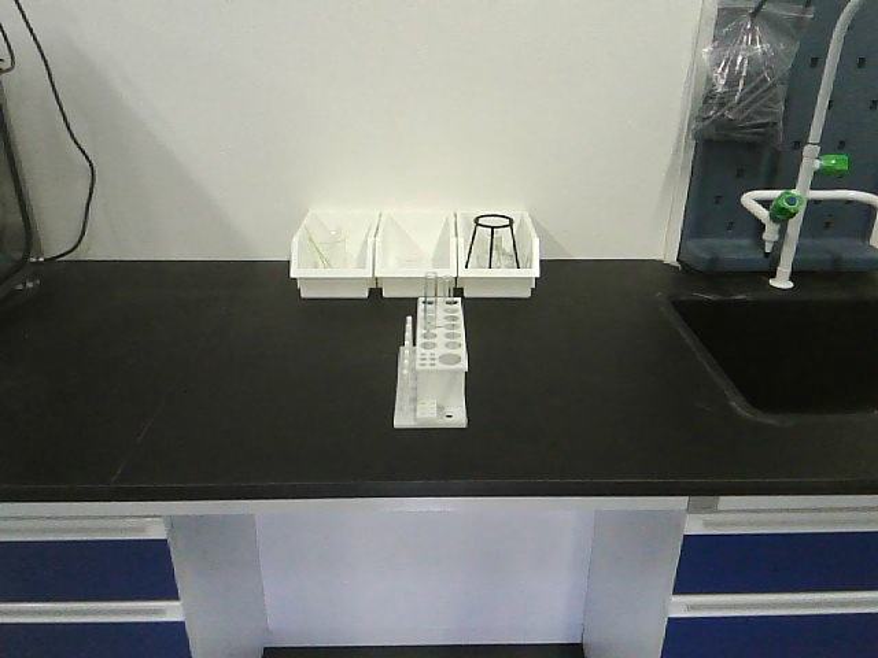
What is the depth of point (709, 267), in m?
1.409
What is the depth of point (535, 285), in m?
1.300
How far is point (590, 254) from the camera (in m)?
1.487
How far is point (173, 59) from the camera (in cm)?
133.6
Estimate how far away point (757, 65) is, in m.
1.292
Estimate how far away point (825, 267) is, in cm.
138.9
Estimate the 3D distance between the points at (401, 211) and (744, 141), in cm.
71.3
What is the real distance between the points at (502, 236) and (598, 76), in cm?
37.1
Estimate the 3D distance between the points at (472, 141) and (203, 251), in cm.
63.8
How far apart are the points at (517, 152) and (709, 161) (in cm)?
39.7
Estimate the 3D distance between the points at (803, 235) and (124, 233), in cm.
146.9
